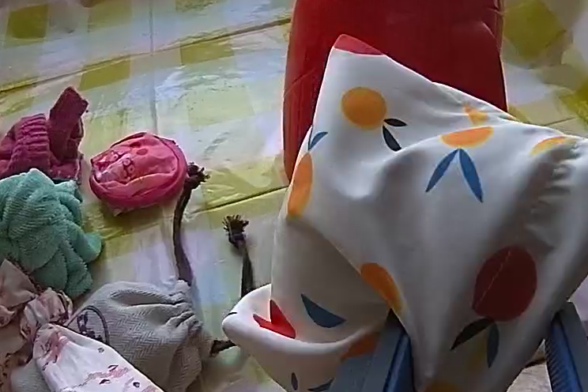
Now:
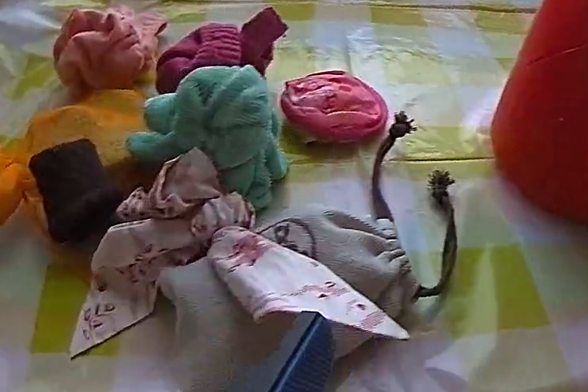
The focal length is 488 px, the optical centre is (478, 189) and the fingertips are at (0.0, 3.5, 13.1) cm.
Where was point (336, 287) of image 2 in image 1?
[117, 369]
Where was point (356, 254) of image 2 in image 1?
[141, 329]
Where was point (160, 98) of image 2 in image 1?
out of view
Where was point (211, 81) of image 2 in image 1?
[3, 194]
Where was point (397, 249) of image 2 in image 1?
[185, 311]
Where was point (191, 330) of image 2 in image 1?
out of view
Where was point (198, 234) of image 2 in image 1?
[26, 336]
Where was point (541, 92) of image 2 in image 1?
[300, 115]
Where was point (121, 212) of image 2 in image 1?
out of view
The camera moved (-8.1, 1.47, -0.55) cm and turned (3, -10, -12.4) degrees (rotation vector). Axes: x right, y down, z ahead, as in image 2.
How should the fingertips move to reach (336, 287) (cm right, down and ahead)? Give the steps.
Same point in image 1: (117, 369)
Lens distortion: too large to triangulate
Depth by eye ≈ 17.9 cm
Right of the camera ≈ -5.5 cm
Down from the camera ≈ 3.8 cm
Offset = (right, down, depth) − fingertips = (-5.5, 3.8, 17.9) − (0.0, 3.5, 13.1) = (-5.5, 0.3, 4.8) cm
If I closed now, would that point be between the fingertips? no
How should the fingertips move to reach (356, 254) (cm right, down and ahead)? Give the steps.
Same point in image 1: (141, 329)
Lens distortion: too large to triangulate
Depth by eye ≈ 20.7 cm
Right of the camera = (x − centre x) × depth / focal length = (356 − 478) × 20.7 / 488 = -5.2 cm
Down from the camera = (y − centre y) × depth / focal length = (254 − 189) × 20.7 / 488 = 2.8 cm
Offset = (right, down, depth) − fingertips = (-5.2, 2.8, 20.7) − (0.0, 3.5, 13.1) = (-5.2, -0.7, 7.6) cm
If I closed now, would that point be between the fingertips? no
